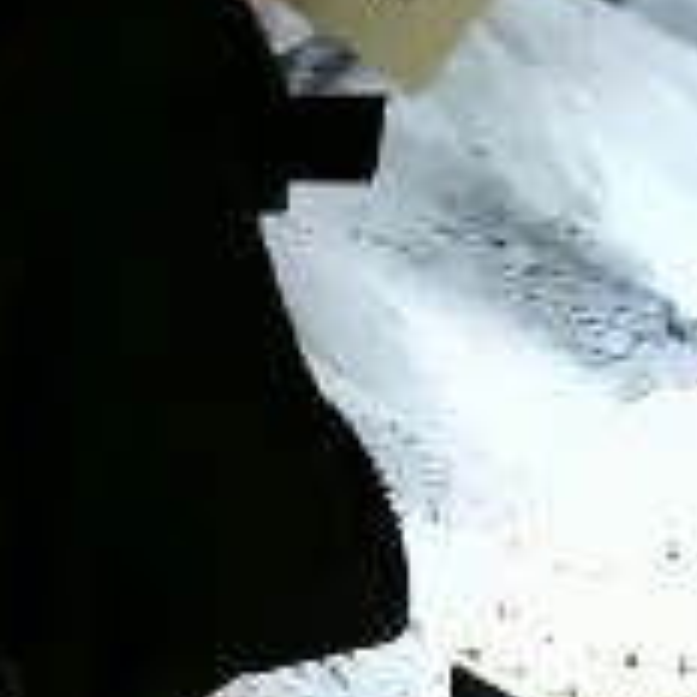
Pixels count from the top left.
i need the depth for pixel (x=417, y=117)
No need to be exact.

40 cm.

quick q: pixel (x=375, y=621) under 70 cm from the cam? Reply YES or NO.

YES.

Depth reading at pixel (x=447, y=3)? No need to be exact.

40 cm.

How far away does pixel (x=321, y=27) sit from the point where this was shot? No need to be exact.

41 cm.

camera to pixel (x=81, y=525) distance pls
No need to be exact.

37 cm.

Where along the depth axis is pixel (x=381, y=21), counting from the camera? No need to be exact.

41 cm.

